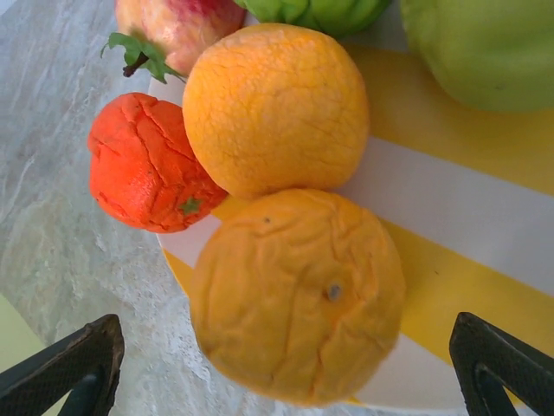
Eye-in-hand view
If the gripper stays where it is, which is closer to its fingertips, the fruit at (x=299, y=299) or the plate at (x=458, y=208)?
the fruit

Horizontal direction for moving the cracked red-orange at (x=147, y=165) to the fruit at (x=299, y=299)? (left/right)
right

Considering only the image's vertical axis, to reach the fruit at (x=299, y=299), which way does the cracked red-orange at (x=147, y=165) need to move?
down

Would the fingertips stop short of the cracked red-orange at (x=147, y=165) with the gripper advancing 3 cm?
yes

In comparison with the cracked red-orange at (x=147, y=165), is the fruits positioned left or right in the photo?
right

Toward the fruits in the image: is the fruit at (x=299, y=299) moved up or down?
up

